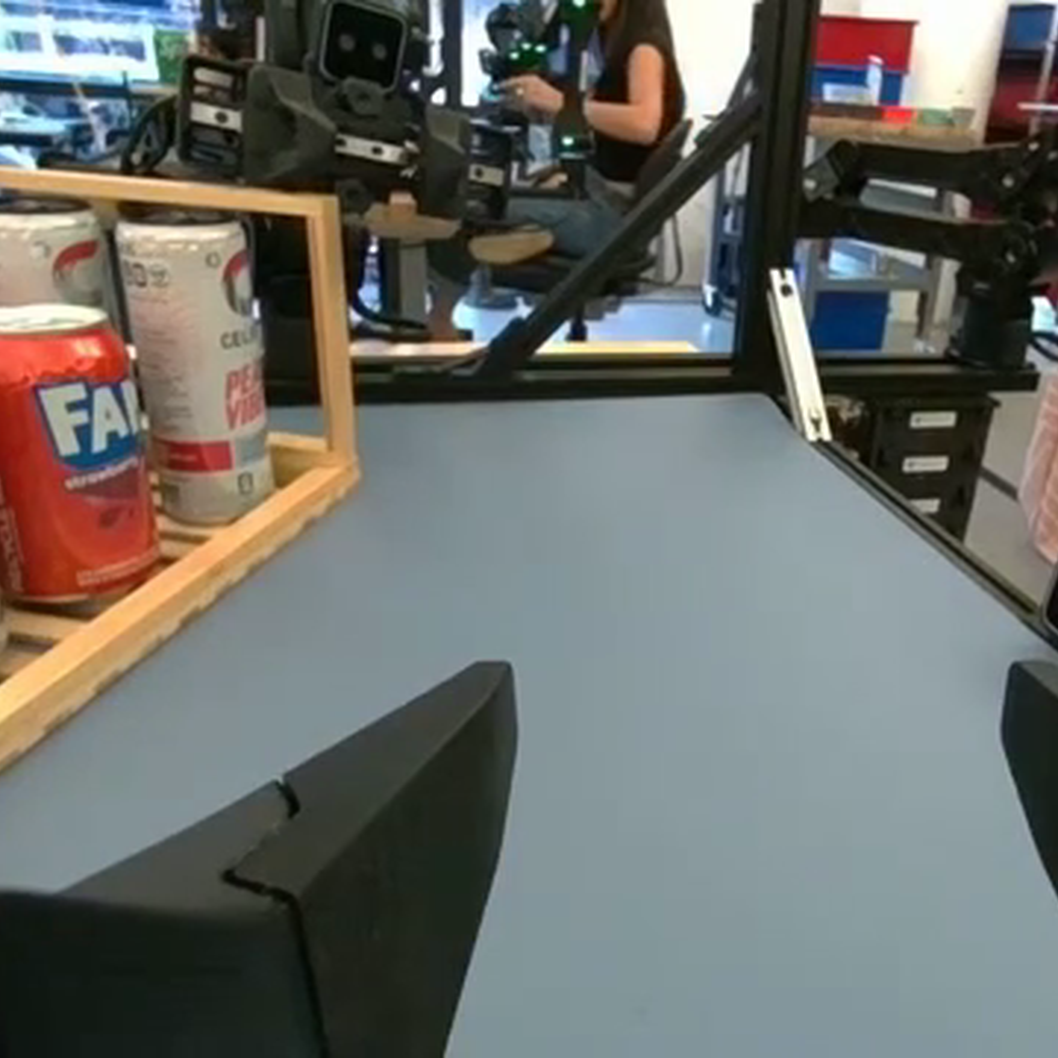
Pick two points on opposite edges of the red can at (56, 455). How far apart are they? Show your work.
True span ≈ 12.3 cm
Endpoints: (28, 306), (83, 598)
Apparent span = √((83 - 28)² + (598 - 306)²) = 297 px
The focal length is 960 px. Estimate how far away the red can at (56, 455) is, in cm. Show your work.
Depth = focal length · true span / apparent span = 960 · 12.3 / 297 = 39.8 cm
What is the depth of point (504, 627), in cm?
43.2
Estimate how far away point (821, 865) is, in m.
0.315
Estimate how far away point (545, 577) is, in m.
0.479
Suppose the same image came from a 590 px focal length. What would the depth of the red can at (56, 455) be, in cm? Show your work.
Depth = focal length · true span / apparent span = 590 · 12.3 / 297 = 24.4 cm
